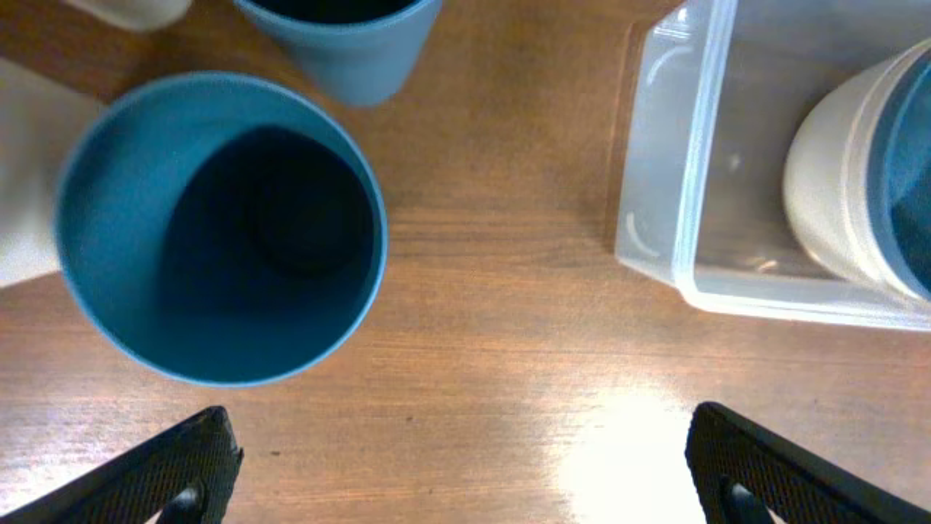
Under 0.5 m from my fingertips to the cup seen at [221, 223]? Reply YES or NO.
YES

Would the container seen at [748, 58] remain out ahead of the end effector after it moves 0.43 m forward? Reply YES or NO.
NO

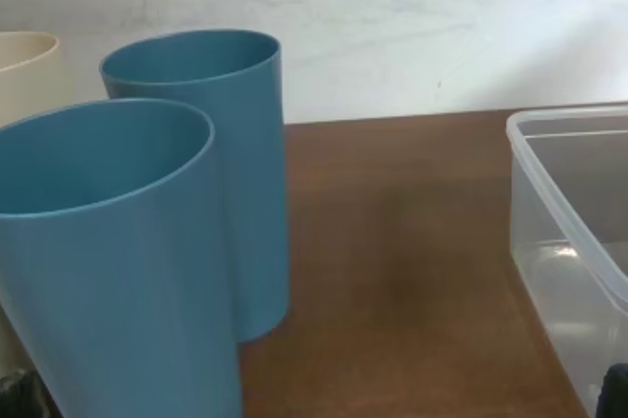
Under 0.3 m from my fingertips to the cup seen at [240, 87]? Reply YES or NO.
YES

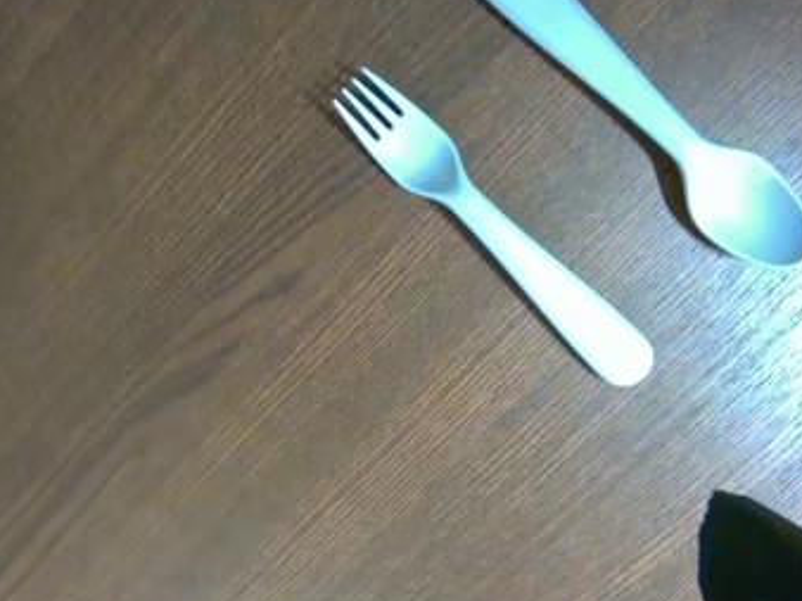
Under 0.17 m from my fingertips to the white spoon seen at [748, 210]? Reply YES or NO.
NO

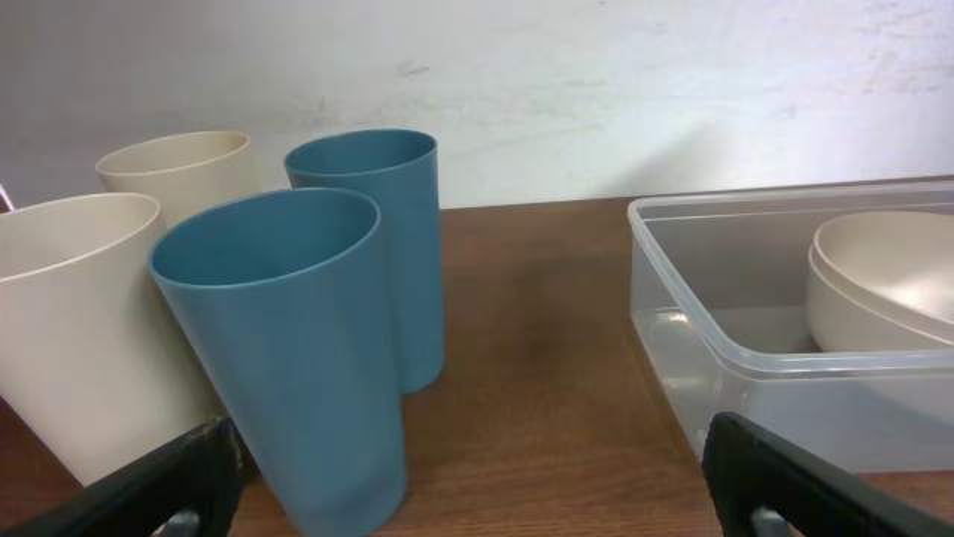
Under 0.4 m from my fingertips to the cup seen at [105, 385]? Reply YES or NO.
YES

